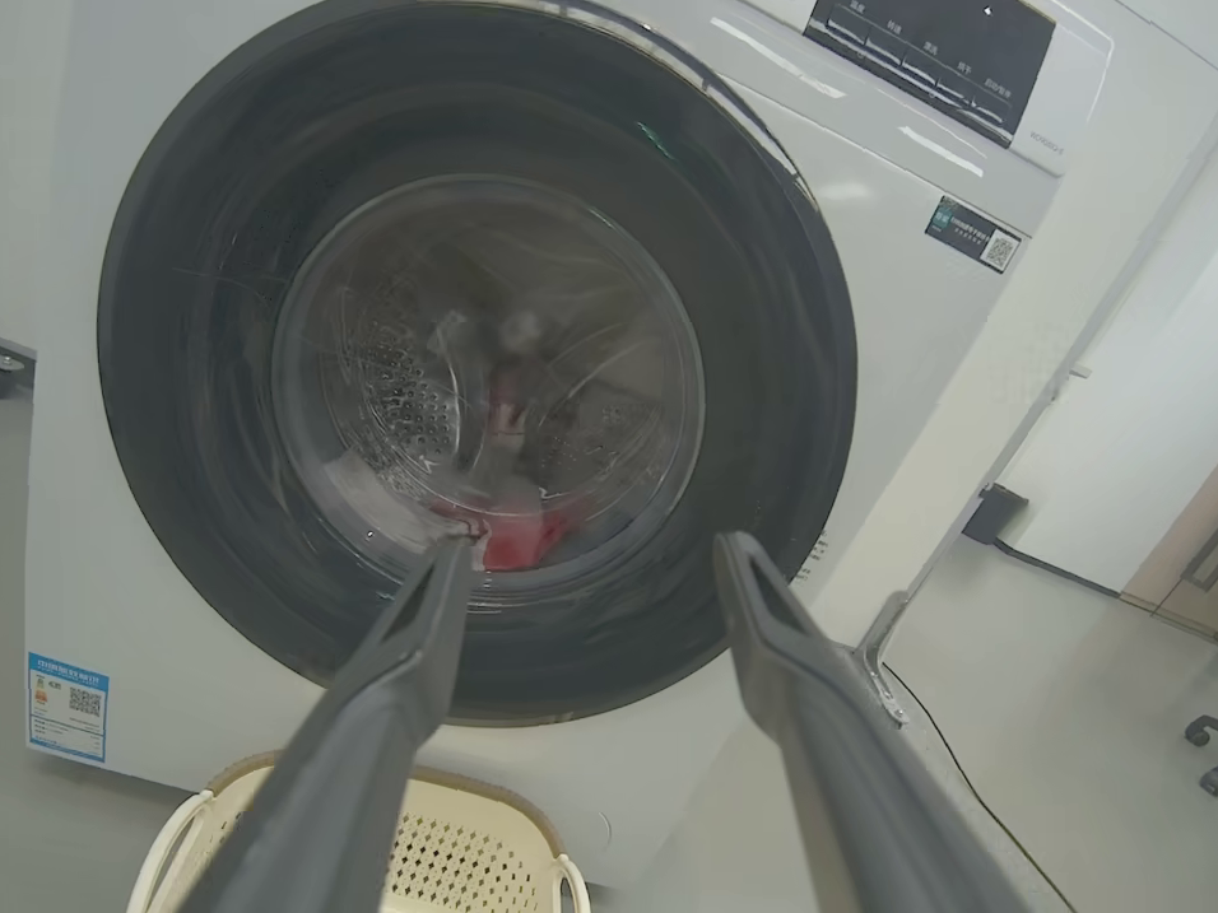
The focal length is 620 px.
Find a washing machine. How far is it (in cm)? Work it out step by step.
Location: (525, 271)
Opposite edges: (35, 405), (909, 444)
Size in the image = sqrt((909 - 35)^2 + (444 - 405)^2) = 875 px
Real size: about 55.1 cm
Distance from the camera = focal length * real size / size in the image = 620 * 55.1 / 875 = 39.0 cm
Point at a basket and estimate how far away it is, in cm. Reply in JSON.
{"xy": [474, 863], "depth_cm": 47.9}
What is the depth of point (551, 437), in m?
0.448
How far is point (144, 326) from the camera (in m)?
0.329
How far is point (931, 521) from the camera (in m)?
1.062
